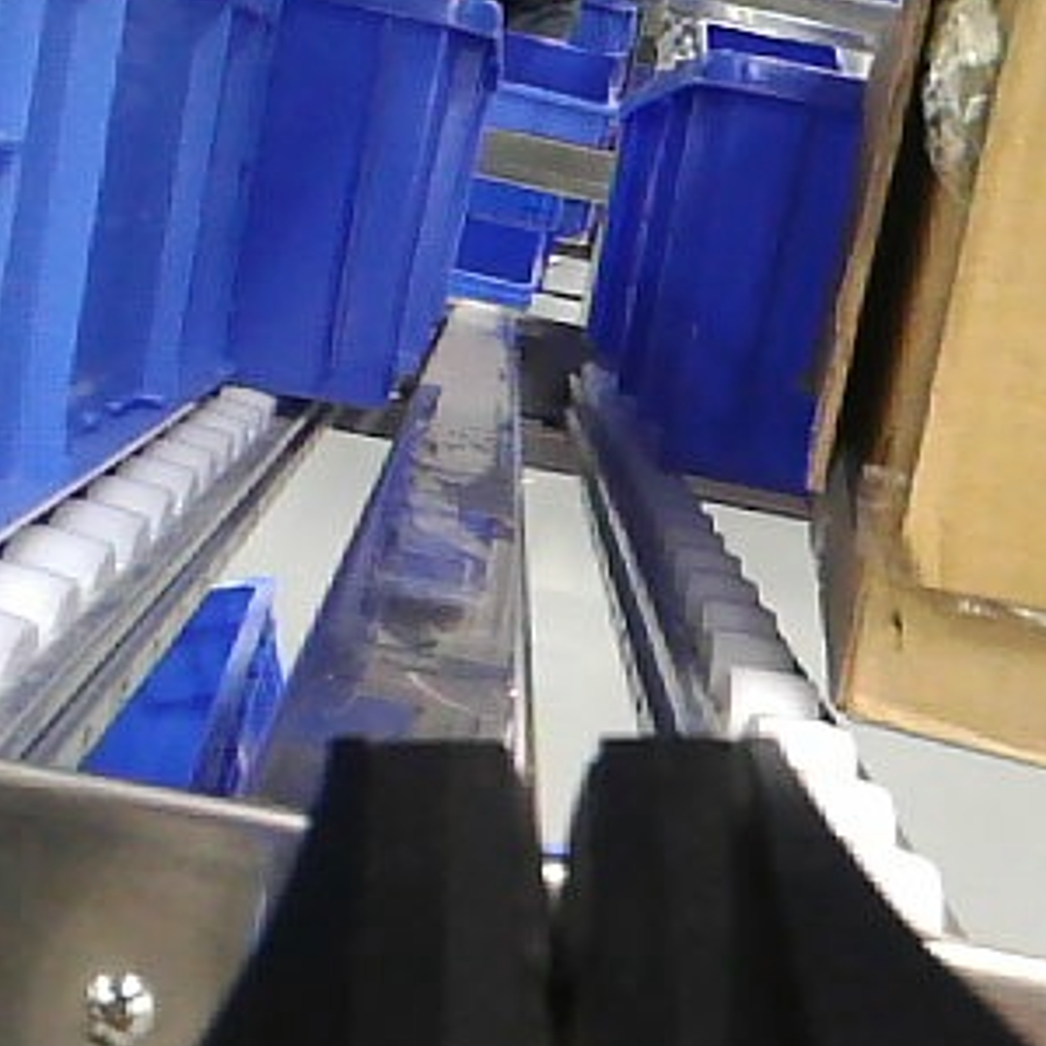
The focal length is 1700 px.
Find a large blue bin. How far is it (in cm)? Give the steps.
Position in the image: (736, 173)
Edges: (688, 469), (754, 58)
Size in pixels = sqrt((754 - 688)^2 + (469 - 58)^2) = 416 px
True size: about 17.3 cm
Depth = focal length * true size / size in pixels = 1700 * 17.3 / 416 = 70.7 cm
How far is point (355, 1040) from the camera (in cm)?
8.1
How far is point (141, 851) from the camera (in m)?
0.201
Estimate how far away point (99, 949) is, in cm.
20.1
